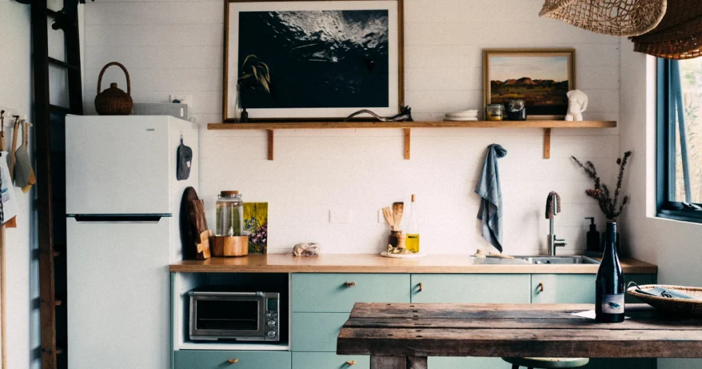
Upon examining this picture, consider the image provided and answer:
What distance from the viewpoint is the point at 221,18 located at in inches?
154

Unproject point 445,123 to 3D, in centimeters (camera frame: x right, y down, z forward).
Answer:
(58, -38, 358)

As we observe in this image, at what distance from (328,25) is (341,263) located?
156 cm

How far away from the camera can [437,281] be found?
10.9ft

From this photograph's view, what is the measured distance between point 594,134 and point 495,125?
0.74 m

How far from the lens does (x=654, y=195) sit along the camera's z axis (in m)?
3.45

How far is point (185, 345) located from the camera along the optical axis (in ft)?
11.1

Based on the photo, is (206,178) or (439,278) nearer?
(439,278)

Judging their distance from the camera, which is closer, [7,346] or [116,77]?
[7,346]

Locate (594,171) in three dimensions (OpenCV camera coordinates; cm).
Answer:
(157, -8, 378)

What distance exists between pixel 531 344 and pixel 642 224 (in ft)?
7.19

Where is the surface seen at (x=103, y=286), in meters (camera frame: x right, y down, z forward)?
(-1.43, 0.59, 3.38)

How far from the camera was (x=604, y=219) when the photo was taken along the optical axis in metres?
3.80

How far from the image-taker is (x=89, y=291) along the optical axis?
339 cm

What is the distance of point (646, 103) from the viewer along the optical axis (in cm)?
342

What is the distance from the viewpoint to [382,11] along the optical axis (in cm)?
383

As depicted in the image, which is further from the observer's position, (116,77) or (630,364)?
(116,77)

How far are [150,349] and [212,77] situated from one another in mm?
1763

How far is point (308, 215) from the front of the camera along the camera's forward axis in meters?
3.87

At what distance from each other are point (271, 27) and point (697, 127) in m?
2.58

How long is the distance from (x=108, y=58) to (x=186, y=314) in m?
1.79
